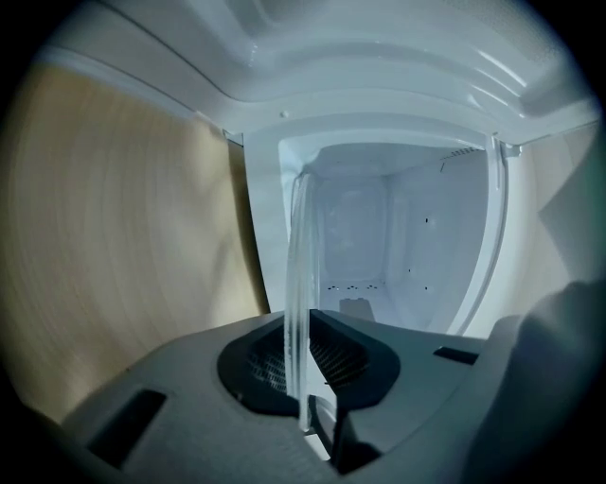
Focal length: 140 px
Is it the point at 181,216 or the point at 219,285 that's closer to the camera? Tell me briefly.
Looks like the point at 181,216.
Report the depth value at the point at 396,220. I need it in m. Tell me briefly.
The point at 396,220 sits about 0.298 metres away.
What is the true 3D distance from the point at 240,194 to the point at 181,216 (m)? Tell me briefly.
It comes to 0.063 metres.
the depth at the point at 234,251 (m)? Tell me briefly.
Estimated at 0.119 metres.
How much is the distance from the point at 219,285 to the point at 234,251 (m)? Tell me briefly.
roughly 0.032 metres
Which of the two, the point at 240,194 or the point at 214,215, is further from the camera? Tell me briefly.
That's the point at 240,194.
